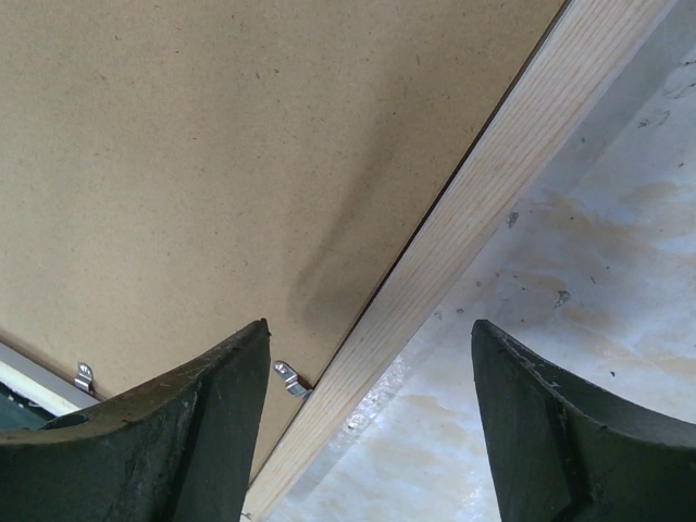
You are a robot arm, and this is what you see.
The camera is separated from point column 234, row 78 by 13 centimeters.
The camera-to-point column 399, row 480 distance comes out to 21 centimeters.
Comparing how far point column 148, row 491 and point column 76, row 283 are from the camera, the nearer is point column 148, row 491.
